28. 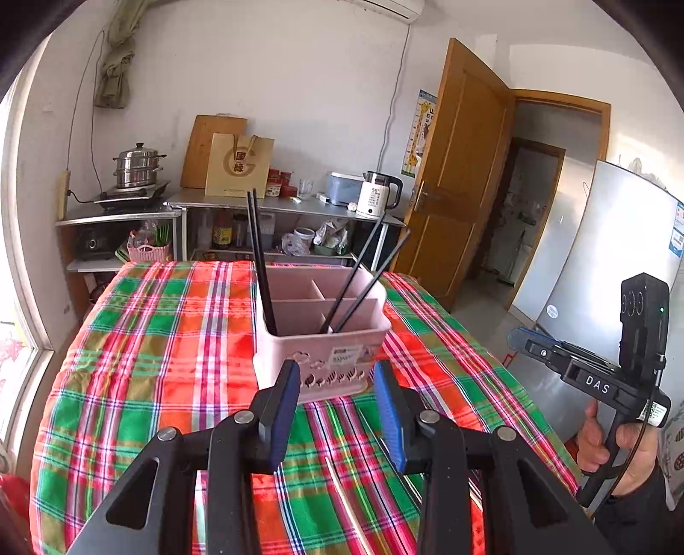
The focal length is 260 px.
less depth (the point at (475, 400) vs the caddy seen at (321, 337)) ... the caddy seen at (321, 337)
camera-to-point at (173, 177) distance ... 1181 millimeters
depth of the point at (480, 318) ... 2257 millimeters
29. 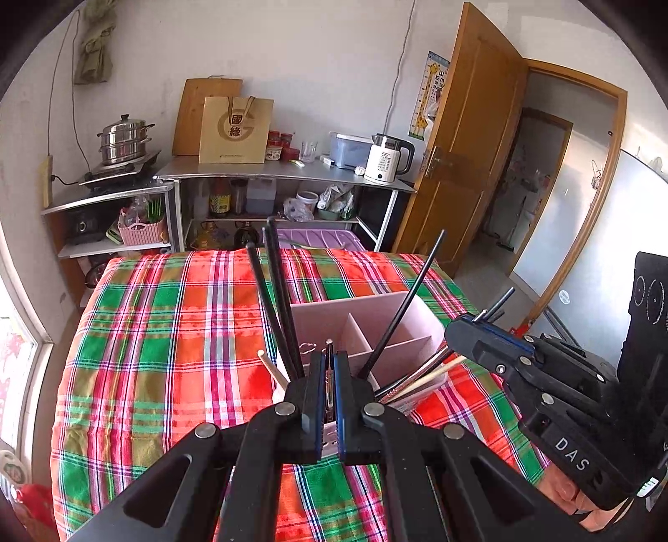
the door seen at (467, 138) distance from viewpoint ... 1091 millimeters
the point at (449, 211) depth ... 1430 millimeters
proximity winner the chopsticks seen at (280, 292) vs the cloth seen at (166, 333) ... the chopsticks
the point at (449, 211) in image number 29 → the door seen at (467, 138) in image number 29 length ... 488 millimeters
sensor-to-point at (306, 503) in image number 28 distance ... 198 millimeters
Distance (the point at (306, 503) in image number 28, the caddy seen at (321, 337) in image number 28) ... 175 millimeters
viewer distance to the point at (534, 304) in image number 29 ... 2119 millimeters
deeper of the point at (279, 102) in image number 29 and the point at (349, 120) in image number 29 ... the point at (349, 120) in image number 29
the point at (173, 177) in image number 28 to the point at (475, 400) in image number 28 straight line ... 1682 millimeters
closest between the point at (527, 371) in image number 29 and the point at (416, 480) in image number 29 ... the point at (416, 480) in image number 29
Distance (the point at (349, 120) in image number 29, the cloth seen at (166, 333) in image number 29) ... 1463 millimeters
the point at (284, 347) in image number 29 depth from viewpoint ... 138 millimeters
